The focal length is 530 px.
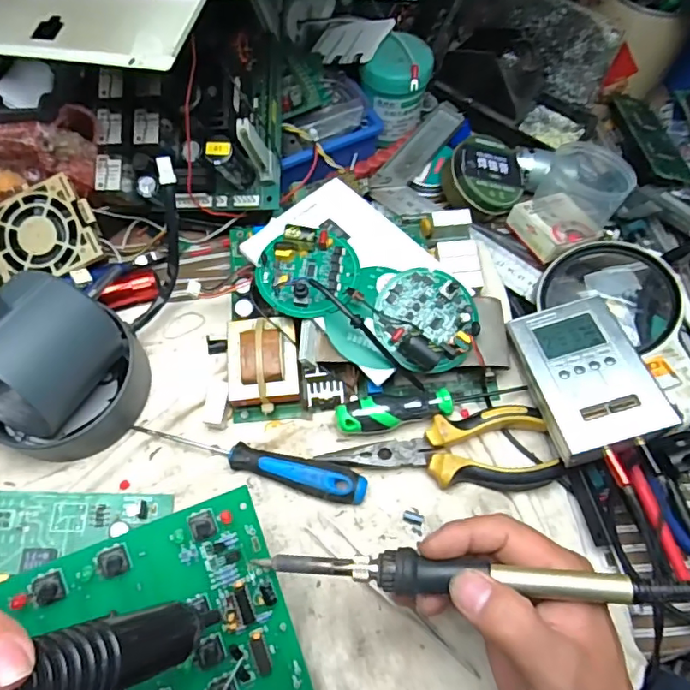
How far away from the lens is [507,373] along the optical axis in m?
0.390

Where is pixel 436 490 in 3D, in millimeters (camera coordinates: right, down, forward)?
(61, 96, 355)

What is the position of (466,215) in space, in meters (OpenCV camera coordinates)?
(0.092, -0.099, 0.407)

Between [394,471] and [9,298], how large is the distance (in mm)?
258

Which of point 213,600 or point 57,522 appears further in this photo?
point 57,522

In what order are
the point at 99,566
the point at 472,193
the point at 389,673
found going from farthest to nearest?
the point at 472,193
the point at 389,673
the point at 99,566

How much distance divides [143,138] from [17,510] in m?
0.258

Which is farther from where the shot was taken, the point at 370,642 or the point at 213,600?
the point at 370,642

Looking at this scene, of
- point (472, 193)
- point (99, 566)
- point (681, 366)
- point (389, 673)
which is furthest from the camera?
point (472, 193)

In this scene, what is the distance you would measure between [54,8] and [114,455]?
280 mm

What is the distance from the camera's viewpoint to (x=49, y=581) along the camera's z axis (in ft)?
0.831

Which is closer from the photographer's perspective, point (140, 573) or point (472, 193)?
point (140, 573)

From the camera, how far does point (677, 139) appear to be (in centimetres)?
48.9

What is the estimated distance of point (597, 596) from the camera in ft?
0.822

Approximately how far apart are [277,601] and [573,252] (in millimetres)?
323

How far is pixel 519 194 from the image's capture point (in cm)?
44.6

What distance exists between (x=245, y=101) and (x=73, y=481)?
0.958 feet

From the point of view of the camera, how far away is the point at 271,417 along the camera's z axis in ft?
1.261

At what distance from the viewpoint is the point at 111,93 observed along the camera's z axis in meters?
0.381

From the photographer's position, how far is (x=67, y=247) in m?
0.377

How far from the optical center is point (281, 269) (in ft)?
1.221

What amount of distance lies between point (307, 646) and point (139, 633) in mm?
149

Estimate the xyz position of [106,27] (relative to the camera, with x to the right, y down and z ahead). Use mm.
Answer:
(-135, -180, 303)
